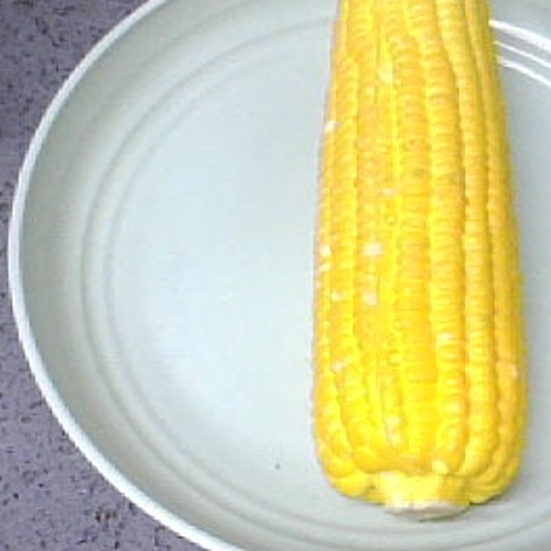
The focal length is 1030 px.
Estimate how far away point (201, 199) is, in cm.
28.8
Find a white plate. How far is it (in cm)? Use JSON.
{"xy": [161, 213], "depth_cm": 28.6}
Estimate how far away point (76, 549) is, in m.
0.255
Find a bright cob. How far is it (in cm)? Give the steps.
Location: (416, 307)
Opposite edges: (320, 219), (514, 219)
Size in pixels = 514 - 320 = 194 px
True size: about 4.6 cm
Distance from the camera = focal length * true size / size in pixels = 1030 * 4.6 / 194 = 24.4 cm
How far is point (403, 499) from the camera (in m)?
0.231
